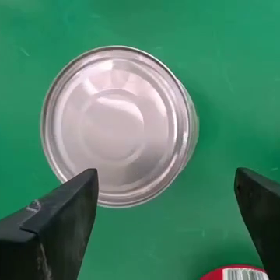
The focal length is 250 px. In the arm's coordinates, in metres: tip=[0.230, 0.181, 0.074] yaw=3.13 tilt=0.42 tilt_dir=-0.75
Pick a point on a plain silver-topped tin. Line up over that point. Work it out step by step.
Plain silver-topped tin: at (117, 124)
Spot straight below the gripper: (180, 173)
Gap right in the image ≈ -0.031 m
Gap up in the image ≈ 0.024 m
Image right, in the arm's axes = (cos(yaw), sin(yaw)) = (cos(3.13), sin(3.13)) = (-1.000, 0.012)
Image up, in the arm's axes = (-sin(yaw), cos(yaw)) = (-0.012, -1.000)
Move = gap right × image right + gap up × image up = -0.031 × (-1.000, 0.012) + 0.024 × (-0.012, -1.000) = (0.031, -0.024) m
Target = tip + move = (0.230, 0.181) + (0.031, -0.024) = (0.261, 0.157) m
Distance to move = √(0.031² + (-0.024)²) = 0.039 m
Lined up before moving (within 0.02 m)? 0.039 ≥ 0.02, so no
